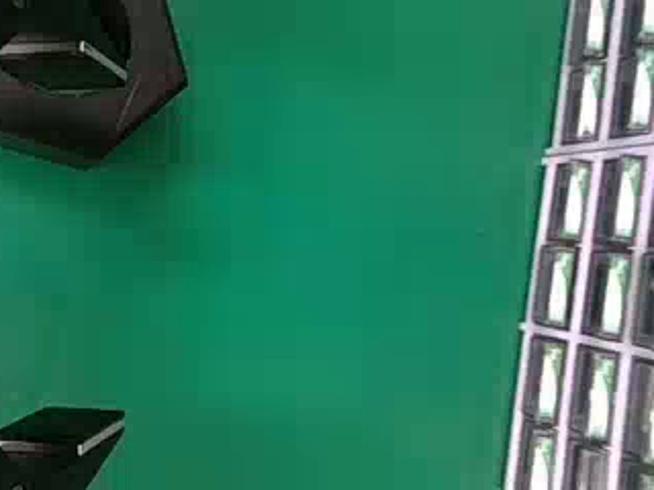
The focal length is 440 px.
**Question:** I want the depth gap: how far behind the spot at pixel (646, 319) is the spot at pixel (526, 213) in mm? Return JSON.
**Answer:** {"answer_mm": 83}

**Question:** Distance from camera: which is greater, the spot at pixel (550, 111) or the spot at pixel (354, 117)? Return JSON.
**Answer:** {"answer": "spot at pixel (550, 111)"}

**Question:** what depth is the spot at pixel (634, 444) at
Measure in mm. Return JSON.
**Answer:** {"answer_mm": 324}

